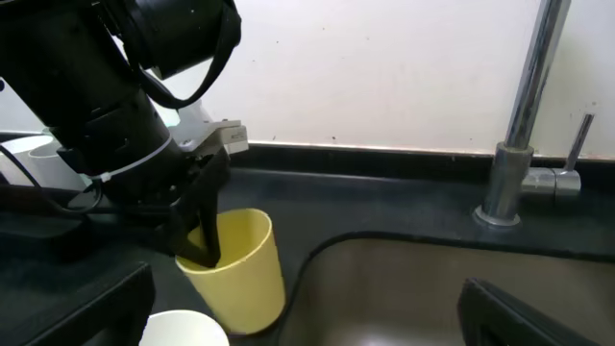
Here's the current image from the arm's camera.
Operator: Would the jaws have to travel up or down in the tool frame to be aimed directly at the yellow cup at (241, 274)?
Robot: down
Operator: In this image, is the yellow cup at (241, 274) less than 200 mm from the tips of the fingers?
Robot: Yep
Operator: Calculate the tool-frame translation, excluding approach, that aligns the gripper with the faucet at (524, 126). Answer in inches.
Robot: right by 9.5, then down by 1.6
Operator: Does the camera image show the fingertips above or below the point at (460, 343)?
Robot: Above
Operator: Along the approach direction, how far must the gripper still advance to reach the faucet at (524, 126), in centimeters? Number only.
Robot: 27.2
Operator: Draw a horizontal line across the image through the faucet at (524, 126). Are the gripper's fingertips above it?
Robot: Nope
